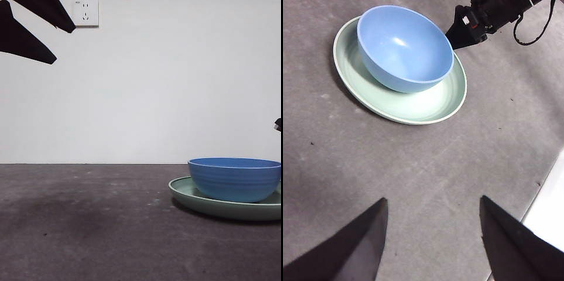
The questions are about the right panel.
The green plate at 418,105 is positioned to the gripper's left.
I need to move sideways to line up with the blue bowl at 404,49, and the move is 5 cm to the left.
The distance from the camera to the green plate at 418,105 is 39 cm.
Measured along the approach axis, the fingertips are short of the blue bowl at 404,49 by 34 cm.
